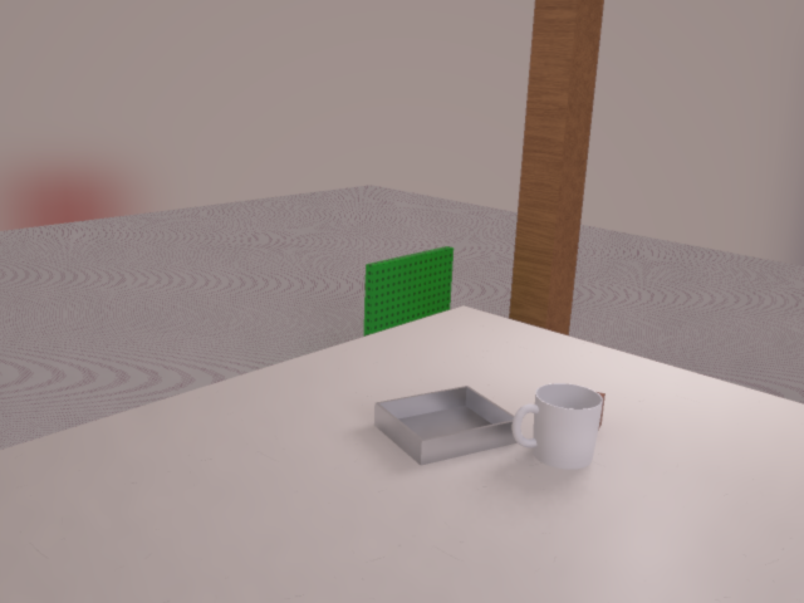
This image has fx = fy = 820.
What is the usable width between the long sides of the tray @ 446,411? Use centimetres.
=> 10.7 centimeters
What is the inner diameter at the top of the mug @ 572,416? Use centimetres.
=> 7.3 centimeters
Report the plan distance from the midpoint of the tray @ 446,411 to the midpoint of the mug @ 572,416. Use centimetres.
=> 14.2 centimeters
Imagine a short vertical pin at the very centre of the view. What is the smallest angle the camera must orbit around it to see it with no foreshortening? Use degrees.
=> 17°
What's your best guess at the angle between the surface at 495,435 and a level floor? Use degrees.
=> 90°
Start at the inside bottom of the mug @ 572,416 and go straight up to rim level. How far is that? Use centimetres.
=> 7.2 centimeters
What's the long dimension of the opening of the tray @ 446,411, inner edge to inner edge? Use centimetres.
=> 12.9 centimeters
